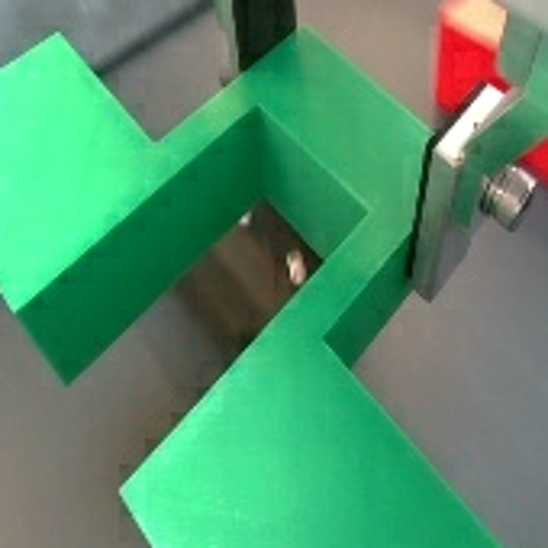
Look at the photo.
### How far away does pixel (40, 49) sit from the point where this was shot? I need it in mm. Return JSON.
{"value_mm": 170}

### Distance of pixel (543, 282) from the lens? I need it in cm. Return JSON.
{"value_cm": 26.8}

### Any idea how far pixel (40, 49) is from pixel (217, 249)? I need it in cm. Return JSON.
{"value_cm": 15.0}

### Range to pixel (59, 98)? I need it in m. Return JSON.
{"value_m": 0.160}

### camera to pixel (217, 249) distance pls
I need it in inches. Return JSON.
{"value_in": 12.1}

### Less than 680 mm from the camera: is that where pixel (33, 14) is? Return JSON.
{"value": true}

